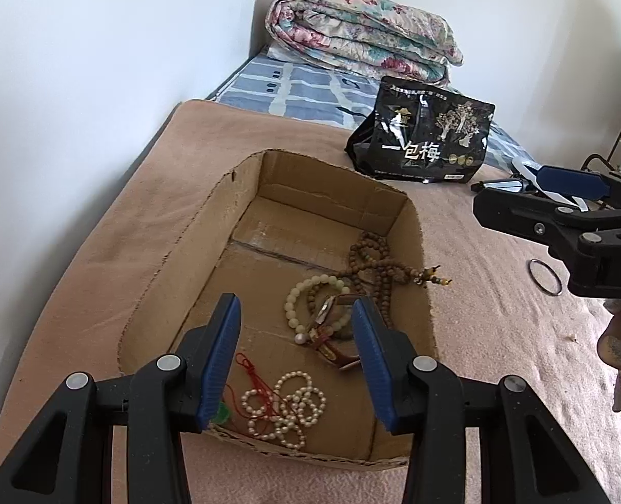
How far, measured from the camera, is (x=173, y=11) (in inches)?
12.62

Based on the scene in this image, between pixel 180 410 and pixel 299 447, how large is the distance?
0.464ft

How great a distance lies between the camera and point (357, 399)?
0.208 meters

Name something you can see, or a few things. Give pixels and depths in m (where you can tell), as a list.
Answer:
- pale bead bracelet (304, 297)
- shallow cardboard box (191, 228): 0.211 m
- black snack bag (427, 131): 0.419 m
- brown-strap watch (324, 340): 0.232 m
- brown bead necklace (375, 264)
- white pearl strand (288, 404)

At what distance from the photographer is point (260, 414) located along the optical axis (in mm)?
183

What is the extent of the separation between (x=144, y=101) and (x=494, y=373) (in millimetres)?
510

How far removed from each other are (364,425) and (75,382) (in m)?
0.187

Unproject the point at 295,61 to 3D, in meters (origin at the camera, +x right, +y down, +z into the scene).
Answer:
(-0.046, -0.659, 0.954)

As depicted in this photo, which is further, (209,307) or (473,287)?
(473,287)

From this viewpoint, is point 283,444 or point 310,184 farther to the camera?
point 310,184

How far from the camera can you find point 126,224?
274 millimetres

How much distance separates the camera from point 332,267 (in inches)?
11.51

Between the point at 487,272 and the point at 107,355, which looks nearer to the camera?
the point at 107,355

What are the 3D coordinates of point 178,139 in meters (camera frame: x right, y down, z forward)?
(-0.187, -0.157, 0.399)

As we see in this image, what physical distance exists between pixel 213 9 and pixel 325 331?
2.038ft

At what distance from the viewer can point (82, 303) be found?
20.4cm

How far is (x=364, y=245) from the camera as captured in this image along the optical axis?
1.008 ft

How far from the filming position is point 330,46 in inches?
35.95
